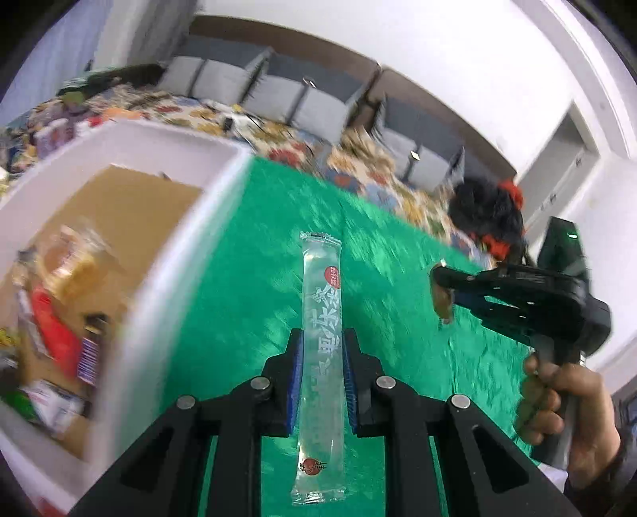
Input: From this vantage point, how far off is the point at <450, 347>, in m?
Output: 0.416 metres
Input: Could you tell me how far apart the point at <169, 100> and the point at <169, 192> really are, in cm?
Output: 104.4 centimetres
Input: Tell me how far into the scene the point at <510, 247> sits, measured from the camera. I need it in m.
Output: 1.176 metres
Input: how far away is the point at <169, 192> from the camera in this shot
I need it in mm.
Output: 358 millimetres
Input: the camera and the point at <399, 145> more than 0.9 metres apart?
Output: yes
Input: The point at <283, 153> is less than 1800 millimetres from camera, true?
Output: yes
